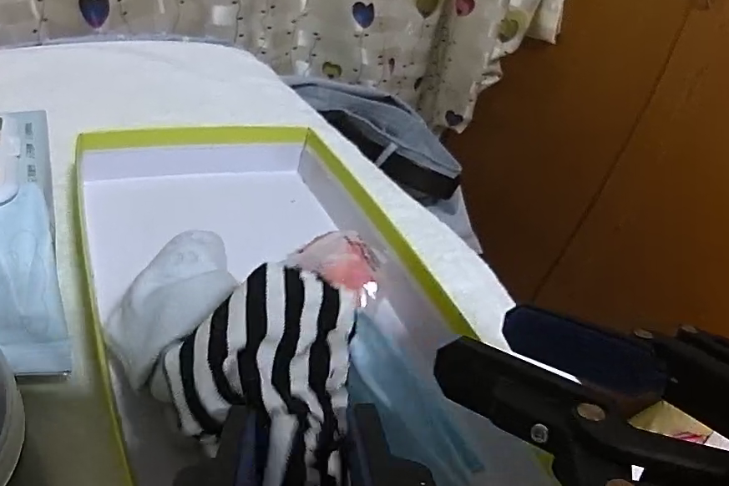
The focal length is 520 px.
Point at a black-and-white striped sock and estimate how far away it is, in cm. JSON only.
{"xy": [275, 355], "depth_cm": 13.7}
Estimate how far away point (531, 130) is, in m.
0.912
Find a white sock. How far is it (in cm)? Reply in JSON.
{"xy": [174, 288], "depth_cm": 17.5}
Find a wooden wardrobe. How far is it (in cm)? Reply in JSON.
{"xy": [675, 54], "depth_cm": 61.4}
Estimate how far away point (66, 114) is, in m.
0.344
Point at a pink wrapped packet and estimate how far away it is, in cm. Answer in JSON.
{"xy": [341, 259], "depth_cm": 23.4}
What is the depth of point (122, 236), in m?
0.261
